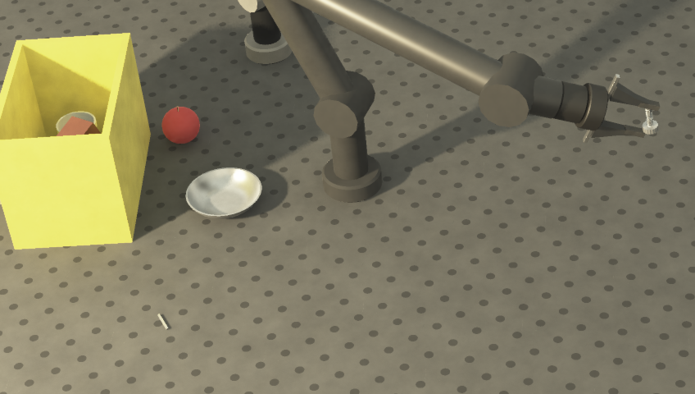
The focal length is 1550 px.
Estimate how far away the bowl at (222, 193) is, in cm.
263.9
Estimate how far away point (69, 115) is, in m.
2.756
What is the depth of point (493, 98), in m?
2.285
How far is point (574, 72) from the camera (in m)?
2.872
